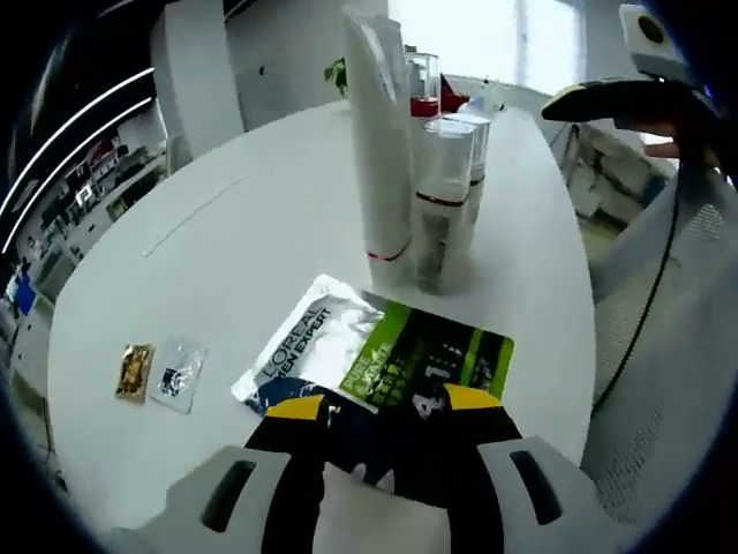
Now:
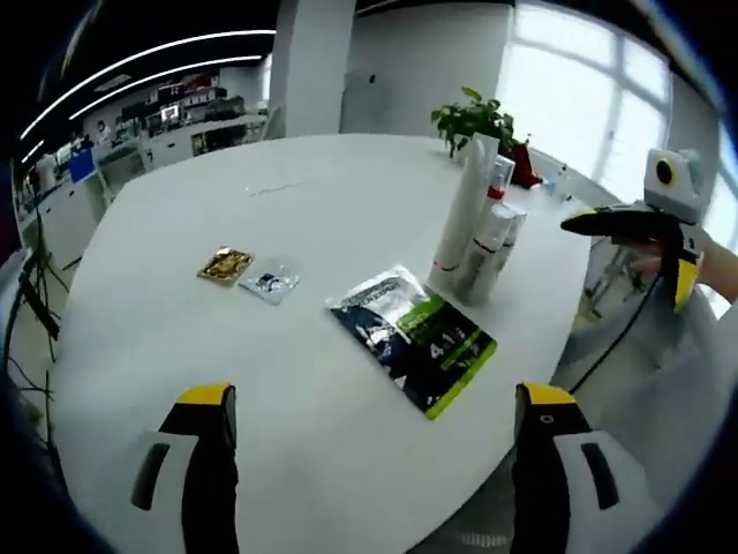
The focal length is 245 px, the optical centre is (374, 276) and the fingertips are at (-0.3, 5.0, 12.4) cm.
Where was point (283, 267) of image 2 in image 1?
[181, 349]
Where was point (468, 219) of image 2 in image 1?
[395, 167]
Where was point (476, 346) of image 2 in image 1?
[484, 362]
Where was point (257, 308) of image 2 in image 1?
[169, 424]
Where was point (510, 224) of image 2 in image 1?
[472, 144]
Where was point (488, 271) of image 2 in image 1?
[459, 236]
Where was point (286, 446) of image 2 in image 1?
out of view
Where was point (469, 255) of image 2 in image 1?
[421, 221]
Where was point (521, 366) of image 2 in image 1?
[556, 356]
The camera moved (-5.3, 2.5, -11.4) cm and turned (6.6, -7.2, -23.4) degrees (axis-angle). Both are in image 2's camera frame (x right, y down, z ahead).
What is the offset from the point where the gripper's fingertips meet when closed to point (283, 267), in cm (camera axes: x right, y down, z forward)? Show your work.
In image 1: (181, 349)
Lens distortion: too large to triangulate
Estimated depth ≈ 29.3 cm
Right of the camera ≈ -11.4 cm
Down from the camera ≈ -1.2 cm
From the fingertips = (right, down, depth) − fingertips = (-11.4, -1.2, 29.3) − (-0.3, 5.0, 12.4) = (-11.1, -6.2, 16.9) cm
Between the fingers? no
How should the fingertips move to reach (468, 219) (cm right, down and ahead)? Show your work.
In image 1: (395, 167)
Lens distortion: small
Corrected for the turn = (395, 167) rotated by (-6.6, 7.2, 23.4) degrees = (460, 219)
Shift in x = 460 − 468 = -8 px, too small to triangulate
Estimated depth ≈ 23.7 cm
Right of the camera ≈ 9.8 cm
Down from the camera ≈ -5.9 cm
From the fingertips = (right, down, depth) − fingertips = (9.8, -5.9, 23.7) − (-0.3, 5.0, 12.4) = (10.1, -10.9, 11.3) cm
Between the fingers? no
